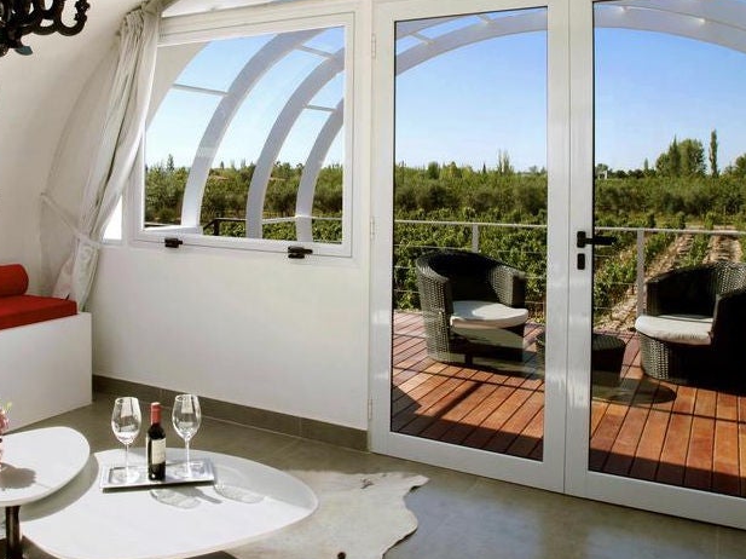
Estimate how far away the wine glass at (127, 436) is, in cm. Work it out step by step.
Edge pixels: (125, 396), (125, 481)
Real size ≈ 29.3 cm
Size in pixels = 481 - 396 = 85 px
Focal length ≈ 700 px
Distance from the camera = focal length × real size / size in pixels = 700 × 29.3 / 85 = 241.3 cm
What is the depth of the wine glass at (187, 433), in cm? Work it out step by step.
Edge pixels: (186, 392), (186, 474)
Real size ≈ 28.3 cm
Size in pixels = 474 - 392 = 82 px
Distance from the camera = focal length × real size / size in pixels = 700 × 28.3 / 82 = 241.6 cm
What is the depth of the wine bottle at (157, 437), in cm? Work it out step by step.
Edge pixels: (156, 401), (156, 481)
Real size ≈ 27.3 cm
Size in pixels = 481 - 401 = 80 px
Distance from the camera = focal length × real size / size in pixels = 700 × 27.3 / 80 = 238.9 cm
